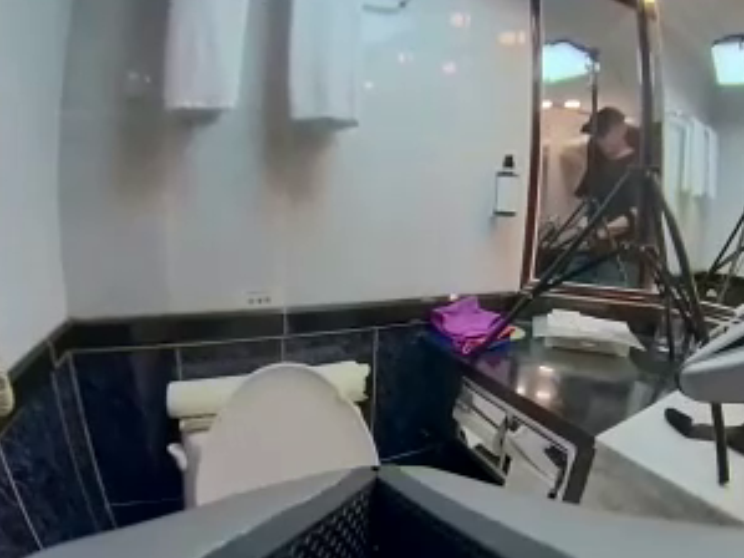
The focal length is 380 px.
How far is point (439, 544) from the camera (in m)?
0.076
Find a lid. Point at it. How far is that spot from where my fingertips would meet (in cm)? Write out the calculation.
Where the fingertips would meet: at (398, 450), depth ≈ 11.0 cm
Lid: at (284, 424), depth ≈ 65.2 cm
Forward = object depth - fingertip depth = 65.2 - 11.0 = 54.2 cm
Right of the fingertips ≈ -16.8 cm
Down from the fingertips ≈ 21.6 cm
Total distance = sqrt(forward^2 + right^2 + down^2) = sqrt(54.2^2 + (-16.8)^2 + 21.6^2) = 60.7 cm
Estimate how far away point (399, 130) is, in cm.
85.3
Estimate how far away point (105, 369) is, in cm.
68.1
